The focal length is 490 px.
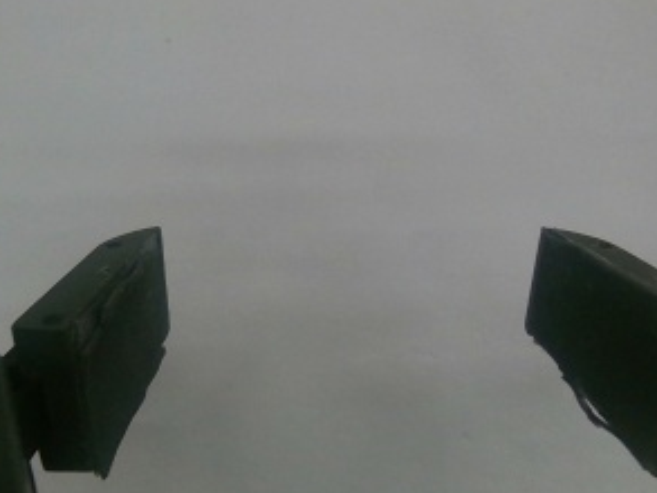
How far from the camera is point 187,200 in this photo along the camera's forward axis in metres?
0.15

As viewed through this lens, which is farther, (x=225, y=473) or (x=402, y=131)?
(x=402, y=131)

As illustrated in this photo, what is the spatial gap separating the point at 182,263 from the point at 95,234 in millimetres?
29

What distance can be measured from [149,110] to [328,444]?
124 mm

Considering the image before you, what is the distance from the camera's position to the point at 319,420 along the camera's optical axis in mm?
122

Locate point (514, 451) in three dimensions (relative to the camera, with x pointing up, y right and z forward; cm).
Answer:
(-5.1, 4.6, 12.3)

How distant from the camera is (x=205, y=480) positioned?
113 millimetres

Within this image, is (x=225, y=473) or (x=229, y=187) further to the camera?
(x=229, y=187)

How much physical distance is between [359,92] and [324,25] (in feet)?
0.13

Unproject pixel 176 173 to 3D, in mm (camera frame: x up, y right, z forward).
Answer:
(24, -49, 155)

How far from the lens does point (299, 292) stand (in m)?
0.14

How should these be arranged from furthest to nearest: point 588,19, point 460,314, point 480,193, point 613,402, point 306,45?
1. point 588,19
2. point 306,45
3. point 480,193
4. point 460,314
5. point 613,402

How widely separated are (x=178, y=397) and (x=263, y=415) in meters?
0.02

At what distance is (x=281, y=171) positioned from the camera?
0.16 metres

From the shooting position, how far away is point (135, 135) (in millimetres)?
161

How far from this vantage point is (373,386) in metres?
0.13

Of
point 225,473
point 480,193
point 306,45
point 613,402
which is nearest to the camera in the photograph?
point 613,402

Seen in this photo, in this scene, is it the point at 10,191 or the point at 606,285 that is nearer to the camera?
the point at 606,285

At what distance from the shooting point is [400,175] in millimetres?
163

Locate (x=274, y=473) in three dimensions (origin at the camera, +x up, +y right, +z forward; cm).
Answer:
(-5.4, -1.3, 11.5)

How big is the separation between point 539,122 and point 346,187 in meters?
0.08

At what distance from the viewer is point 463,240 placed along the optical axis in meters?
0.15

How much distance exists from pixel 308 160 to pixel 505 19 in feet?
0.39
